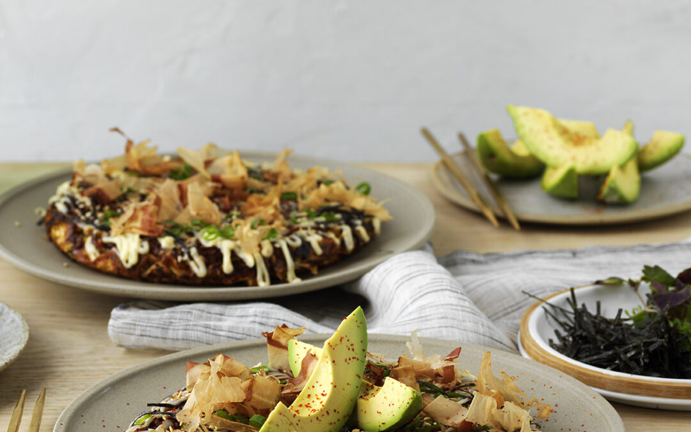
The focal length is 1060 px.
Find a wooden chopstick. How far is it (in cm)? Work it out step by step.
Position in the image: (460, 178)
Endpoints: (422, 128), (498, 226)
Apparent size = √((498 - 422)² + (226 - 128)²) = 124 px
True size ≈ 9.1 cm
Distance = focal length × true size / apparent size = 1060 × 9.1 / 124 = 77.8 cm
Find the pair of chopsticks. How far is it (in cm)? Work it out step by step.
Position in the image: (468, 183)
Endpoints: (423, 127), (517, 230)
Apparent size = √((517 - 423)² + (230 - 127)²) = 139 px
True size ≈ 10.1 cm
Distance = focal length × true size / apparent size = 1060 × 10.1 / 139 = 77.0 cm
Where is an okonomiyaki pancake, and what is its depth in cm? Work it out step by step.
Position in the image: (208, 217)
Endpoints: (45, 214), (388, 219)
Apparent size = √((388 - 45)² + (219 - 214)²) = 343 px
True size ≈ 20.7 cm
Distance = focal length × true size / apparent size = 1060 × 20.7 / 343 = 64.0 cm
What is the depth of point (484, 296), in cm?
62.3
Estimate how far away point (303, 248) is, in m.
0.621
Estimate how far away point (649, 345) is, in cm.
52.0
